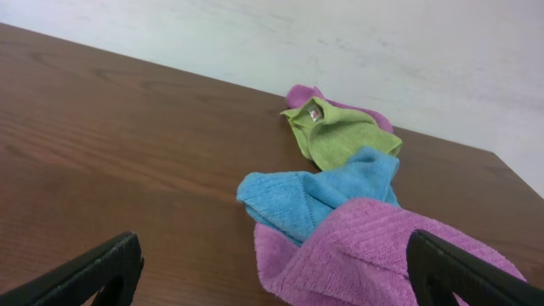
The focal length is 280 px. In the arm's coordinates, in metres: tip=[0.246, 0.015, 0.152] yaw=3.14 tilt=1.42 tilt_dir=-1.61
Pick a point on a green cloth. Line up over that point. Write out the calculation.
Green cloth: pixel (342, 131)
Spot straight below the gripper: below the image
Error right in the image ~ 0.136 m
Error up in the image ~ 0.313 m
Image right, in the arm's axes = (cos(yaw), sin(yaw)) = (cos(3.14), sin(3.14)) = (-1.000, 0.002)
Image up, in the arm's axes = (-sin(yaw), cos(yaw)) = (-0.002, -1.000)
Move = error right * image right + error up * image up = 0.136 * (-1.000, 0.002) + 0.313 * (-0.002, -1.000) = (-0.137, -0.313) m
New position = tip + move = (0.246, 0.015) + (-0.137, -0.313) = (0.109, -0.298) m
Length of the move = sqrt((-0.137)**2 + (-0.313)**2) = 0.342 m
Lined up before moving (within 0.02 m)? 0.342 >= 0.02, so no
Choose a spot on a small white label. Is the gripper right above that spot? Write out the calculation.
Small white label: pixel (314, 110)
Spot straight below the gripper: below the image
Error right in the image ~ 0.091 m
Error up in the image ~ 0.345 m
Image right, in the arm's axes = (cos(yaw), sin(yaw)) = (cos(3.14), sin(3.14)) = (-1.000, 0.002)
Image up, in the arm's axes = (-sin(yaw), cos(yaw)) = (-0.002, -1.000)
Move = error right * image right + error up * image up = 0.091 * (-1.000, 0.002) + 0.345 * (-0.002, -1.000) = (-0.092, -0.345) m
New position = tip + move = (0.246, 0.015) + (-0.092, -0.345) = (0.154, -0.330) m
Length of the move = sqrt((-0.092)**2 + (-0.345)**2) = 0.357 m
Lined up (within 0.02 m)? 0.357 >= 0.02, so no
